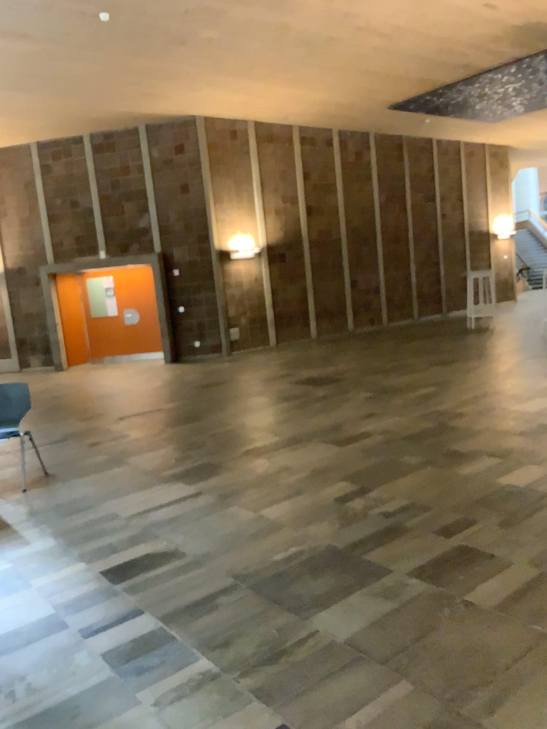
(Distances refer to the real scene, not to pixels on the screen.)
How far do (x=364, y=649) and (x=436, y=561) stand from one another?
0.80m

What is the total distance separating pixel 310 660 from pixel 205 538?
1.34 metres

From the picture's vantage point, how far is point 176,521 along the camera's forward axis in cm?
387

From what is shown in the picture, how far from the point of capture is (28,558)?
139 inches

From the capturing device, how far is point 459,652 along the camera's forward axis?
7.63 feet

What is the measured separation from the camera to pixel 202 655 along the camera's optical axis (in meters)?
2.45

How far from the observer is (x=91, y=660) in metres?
2.48

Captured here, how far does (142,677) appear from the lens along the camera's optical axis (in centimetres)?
235

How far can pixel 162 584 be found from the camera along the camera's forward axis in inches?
121

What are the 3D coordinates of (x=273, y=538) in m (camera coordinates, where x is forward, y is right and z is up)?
(3.49, -0.01, -1.01)

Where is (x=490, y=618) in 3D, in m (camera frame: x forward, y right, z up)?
(2.53, 0.89, -1.06)

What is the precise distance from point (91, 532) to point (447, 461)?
2.54 metres

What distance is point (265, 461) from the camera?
492cm

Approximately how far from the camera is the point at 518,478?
402 cm

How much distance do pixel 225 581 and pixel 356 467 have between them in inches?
70.9

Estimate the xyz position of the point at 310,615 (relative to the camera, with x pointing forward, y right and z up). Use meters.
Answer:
(2.67, 0.16, -1.11)
